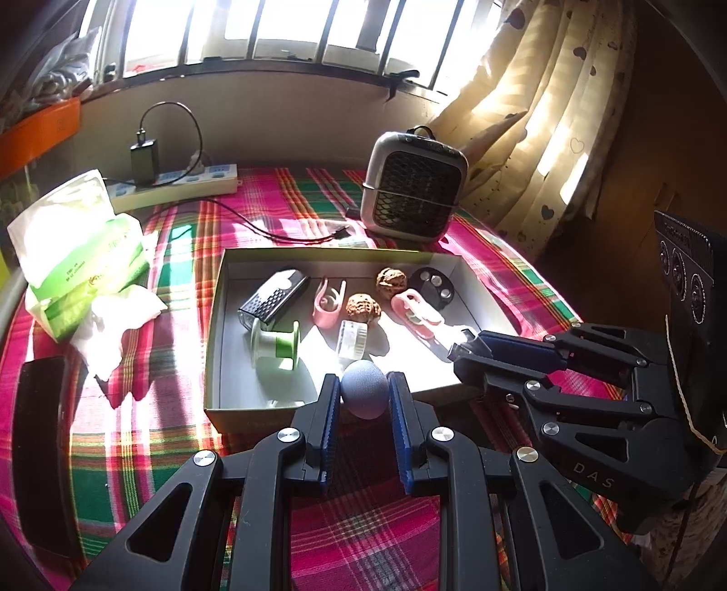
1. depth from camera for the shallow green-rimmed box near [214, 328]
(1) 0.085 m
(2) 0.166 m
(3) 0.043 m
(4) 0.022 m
2
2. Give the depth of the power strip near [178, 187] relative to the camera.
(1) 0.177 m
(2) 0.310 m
2
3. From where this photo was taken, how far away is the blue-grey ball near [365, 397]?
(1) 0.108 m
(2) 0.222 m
1
